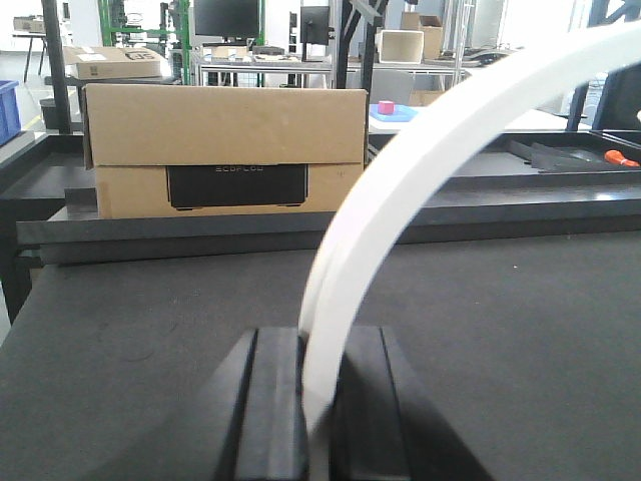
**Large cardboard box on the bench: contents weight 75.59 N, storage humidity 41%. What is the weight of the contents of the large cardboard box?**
The contents weigh 75.59 N.

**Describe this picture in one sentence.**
A curved white tube-like object rises in front of a dark grey work surface, with cardboard boxes, benches and monitors in a bright room behind it.

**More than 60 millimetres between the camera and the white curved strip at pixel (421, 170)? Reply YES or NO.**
YES

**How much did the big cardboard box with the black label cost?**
The photo doesn't show what the box cost, so I can't tell.

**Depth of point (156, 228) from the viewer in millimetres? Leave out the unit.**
841

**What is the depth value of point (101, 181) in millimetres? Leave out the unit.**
822

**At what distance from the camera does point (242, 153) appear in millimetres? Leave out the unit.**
865

